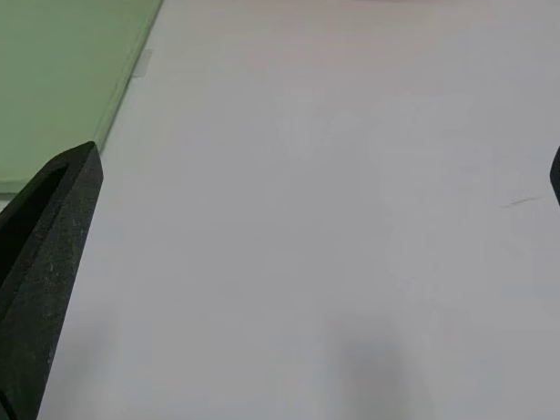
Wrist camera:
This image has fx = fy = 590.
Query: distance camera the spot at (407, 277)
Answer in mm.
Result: 234 mm.
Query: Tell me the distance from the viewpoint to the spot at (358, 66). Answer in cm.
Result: I'd estimate 34.9 cm.
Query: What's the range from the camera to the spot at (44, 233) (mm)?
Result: Around 90 mm.
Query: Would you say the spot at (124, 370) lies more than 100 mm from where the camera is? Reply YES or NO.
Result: YES
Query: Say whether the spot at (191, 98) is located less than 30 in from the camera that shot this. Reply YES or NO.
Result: YES
